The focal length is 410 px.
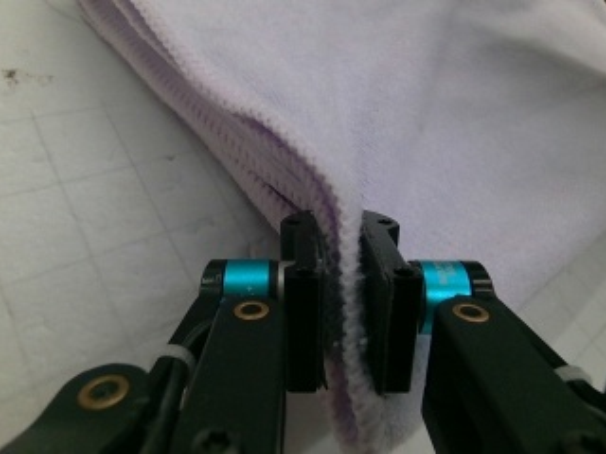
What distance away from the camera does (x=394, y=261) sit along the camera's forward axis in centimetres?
8.0

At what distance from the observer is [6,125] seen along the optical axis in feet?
0.37

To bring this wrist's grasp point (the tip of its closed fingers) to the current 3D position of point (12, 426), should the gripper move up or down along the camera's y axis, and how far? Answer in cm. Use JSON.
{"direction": "down", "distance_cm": 3.2}

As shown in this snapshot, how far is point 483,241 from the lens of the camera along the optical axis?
0.502ft

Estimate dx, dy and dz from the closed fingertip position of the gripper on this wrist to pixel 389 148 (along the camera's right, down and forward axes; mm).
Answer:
(25, -37, 44)

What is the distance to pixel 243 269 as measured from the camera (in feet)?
0.27

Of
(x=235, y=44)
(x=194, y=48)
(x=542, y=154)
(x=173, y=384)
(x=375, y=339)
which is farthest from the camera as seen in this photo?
(x=542, y=154)

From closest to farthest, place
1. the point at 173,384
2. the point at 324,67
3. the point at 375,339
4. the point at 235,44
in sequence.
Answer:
1. the point at 173,384
2. the point at 375,339
3. the point at 235,44
4. the point at 324,67

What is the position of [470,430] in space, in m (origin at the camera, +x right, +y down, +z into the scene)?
(0.026, 0.031, 0.063)

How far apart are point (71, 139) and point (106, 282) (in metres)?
0.05

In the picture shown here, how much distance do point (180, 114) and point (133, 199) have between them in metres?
0.03

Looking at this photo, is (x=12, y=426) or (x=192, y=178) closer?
(x=12, y=426)

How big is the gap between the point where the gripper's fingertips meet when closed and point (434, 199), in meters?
0.06

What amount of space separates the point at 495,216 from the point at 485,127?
5.2 cm

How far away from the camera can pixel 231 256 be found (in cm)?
11.6

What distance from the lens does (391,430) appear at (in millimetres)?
86

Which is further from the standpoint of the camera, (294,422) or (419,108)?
(419,108)

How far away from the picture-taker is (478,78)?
20.9cm

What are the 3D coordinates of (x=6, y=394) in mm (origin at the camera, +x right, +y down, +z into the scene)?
(-60, 34, 82)

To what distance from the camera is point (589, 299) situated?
0.16m

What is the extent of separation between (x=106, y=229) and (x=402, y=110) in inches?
4.90

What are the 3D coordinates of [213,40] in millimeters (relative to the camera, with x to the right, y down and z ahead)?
(-29, -61, 133)

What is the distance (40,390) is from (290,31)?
0.15 metres

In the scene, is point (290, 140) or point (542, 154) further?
point (542, 154)

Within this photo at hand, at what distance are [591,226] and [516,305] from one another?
3.25 inches

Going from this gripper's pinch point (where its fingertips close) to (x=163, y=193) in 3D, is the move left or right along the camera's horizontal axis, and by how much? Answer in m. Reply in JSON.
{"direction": "left", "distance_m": 0.048}

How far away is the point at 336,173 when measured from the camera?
3.91 inches
